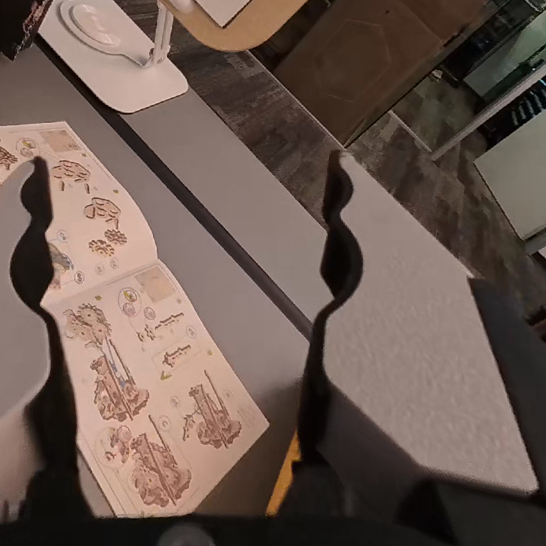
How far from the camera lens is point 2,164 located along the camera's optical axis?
1.139ft

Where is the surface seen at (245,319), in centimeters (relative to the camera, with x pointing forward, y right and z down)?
(45.7, -2.9, 3.6)

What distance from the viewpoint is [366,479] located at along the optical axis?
0.075 meters

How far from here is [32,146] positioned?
0.377 metres

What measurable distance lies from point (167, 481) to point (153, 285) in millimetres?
137

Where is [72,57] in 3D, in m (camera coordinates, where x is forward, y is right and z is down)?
(0.471, -0.205, -0.220)

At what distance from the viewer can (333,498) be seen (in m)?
0.065

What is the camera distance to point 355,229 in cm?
10.5

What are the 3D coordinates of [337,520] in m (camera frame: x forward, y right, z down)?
(0.059, 0.006, 0.025)

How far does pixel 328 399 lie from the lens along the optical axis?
0.076 meters

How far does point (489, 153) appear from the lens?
15.185 ft

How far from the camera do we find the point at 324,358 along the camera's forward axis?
8.0 cm

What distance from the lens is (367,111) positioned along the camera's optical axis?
107.44 inches
